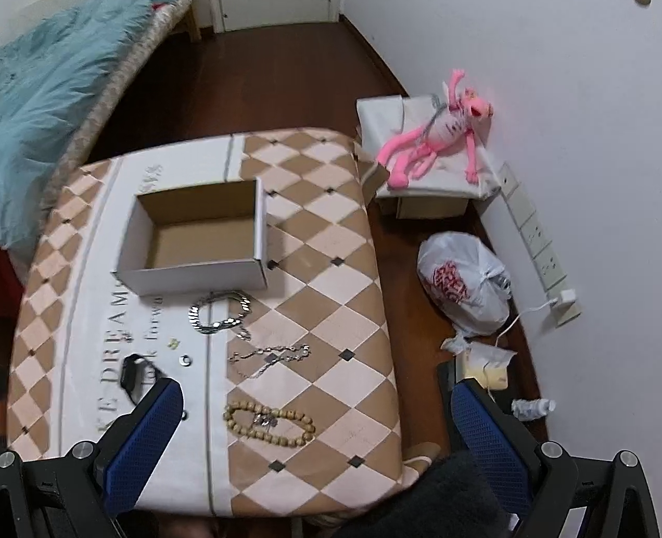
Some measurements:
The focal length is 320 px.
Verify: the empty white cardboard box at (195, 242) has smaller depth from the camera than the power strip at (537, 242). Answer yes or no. Yes.
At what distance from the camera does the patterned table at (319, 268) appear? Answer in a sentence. I'd say 40.3 centimeters.
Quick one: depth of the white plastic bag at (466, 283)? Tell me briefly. Estimated at 69.9 centimeters.
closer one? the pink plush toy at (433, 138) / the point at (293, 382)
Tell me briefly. The point at (293, 382).
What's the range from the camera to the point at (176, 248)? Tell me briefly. Close to 40.4 centimeters.
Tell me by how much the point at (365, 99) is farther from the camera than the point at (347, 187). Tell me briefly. Around 88.7 centimeters, I think.
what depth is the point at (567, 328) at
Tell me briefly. Close to 58.8 centimeters.
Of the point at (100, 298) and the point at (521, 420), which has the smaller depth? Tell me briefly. Closer: the point at (100, 298)
